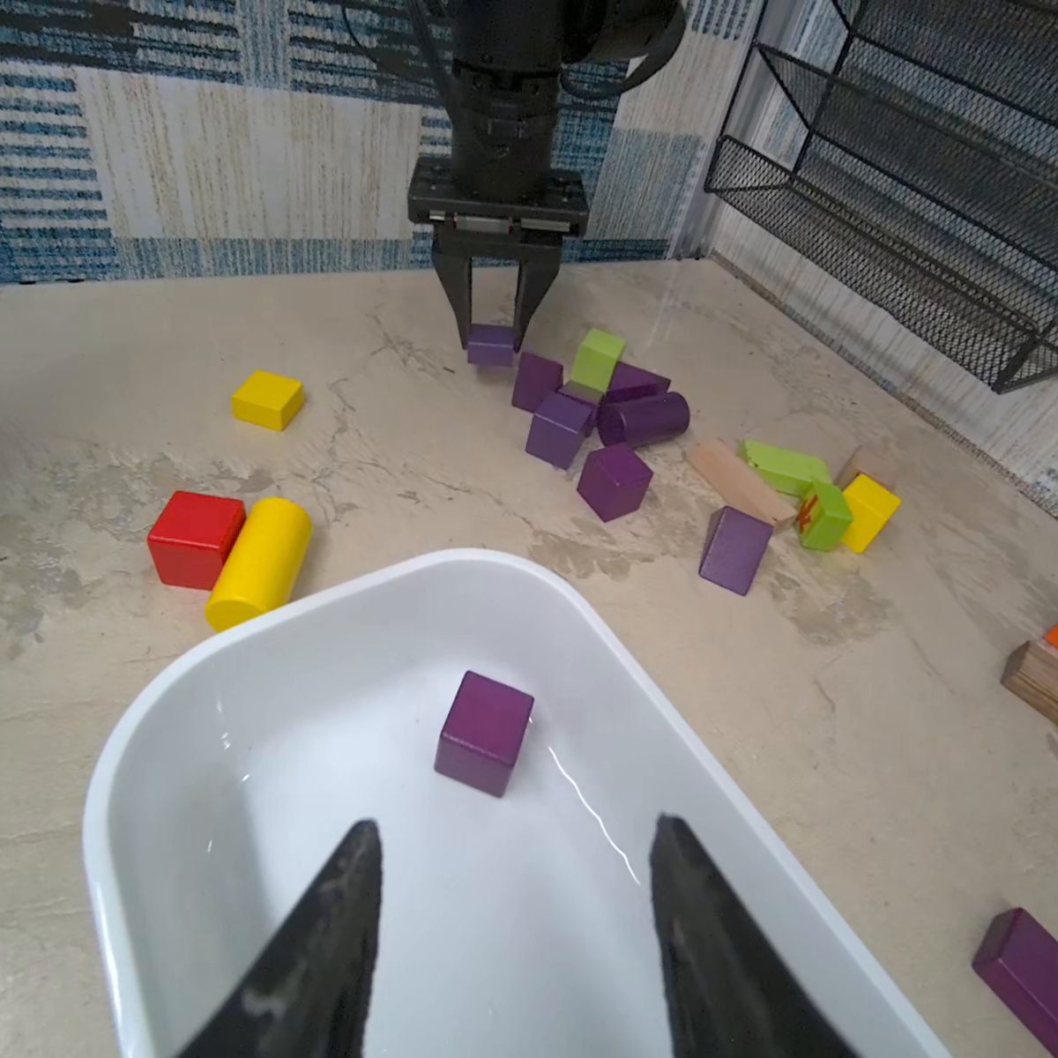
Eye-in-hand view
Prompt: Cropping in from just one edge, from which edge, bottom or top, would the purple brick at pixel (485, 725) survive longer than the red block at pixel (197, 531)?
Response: Top

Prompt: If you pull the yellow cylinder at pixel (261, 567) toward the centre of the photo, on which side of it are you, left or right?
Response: Right

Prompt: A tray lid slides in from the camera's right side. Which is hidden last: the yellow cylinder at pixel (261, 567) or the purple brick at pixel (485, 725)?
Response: The yellow cylinder

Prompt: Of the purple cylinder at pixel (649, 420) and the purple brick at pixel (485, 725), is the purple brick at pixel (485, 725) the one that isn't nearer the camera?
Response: No

